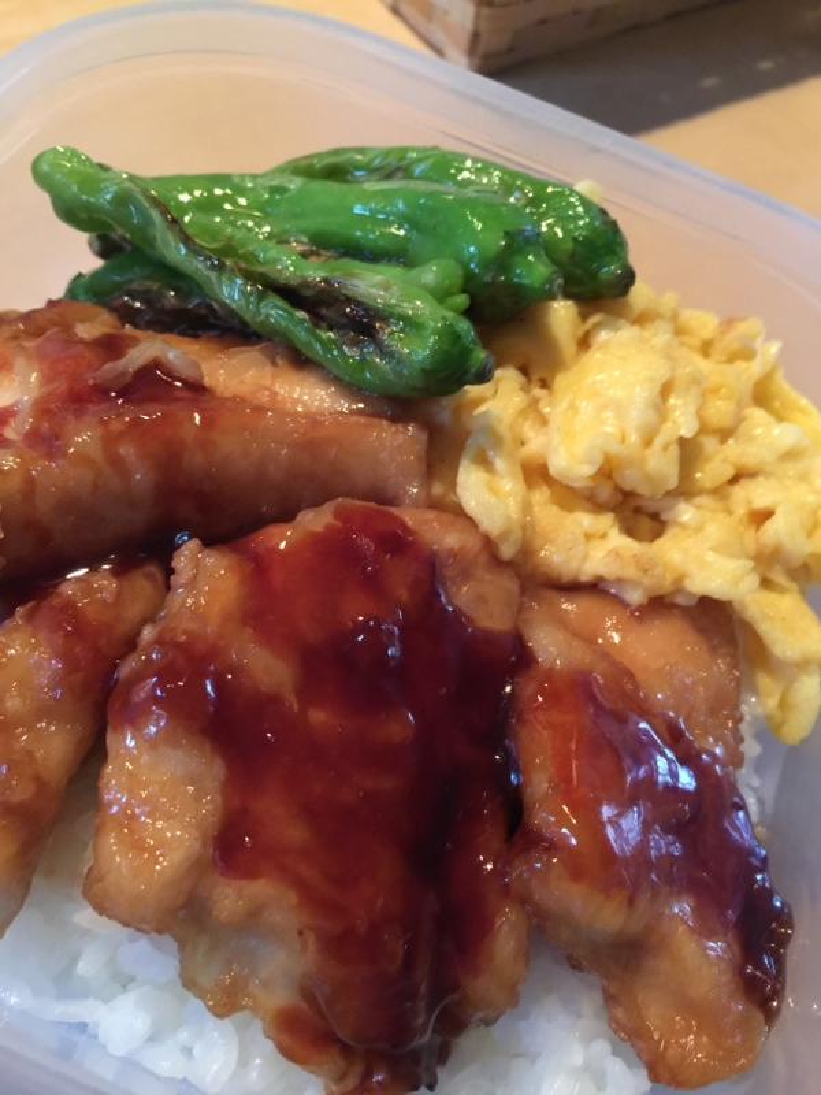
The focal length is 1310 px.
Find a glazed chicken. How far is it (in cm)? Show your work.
Location: (645, 828)
Endpoints: (591, 590), (706, 1083)
Size in pixels = √((706 − 591)² + (1083 − 590)²) = 506 px
Actual size ≈ 6.2 cm
Distance = focal length × actual size ÷ size in pixels = 1310 × 6.2 ÷ 506 = 16.1 cm
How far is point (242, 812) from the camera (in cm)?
14.5
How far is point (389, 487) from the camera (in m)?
0.167
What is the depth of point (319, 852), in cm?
14.7
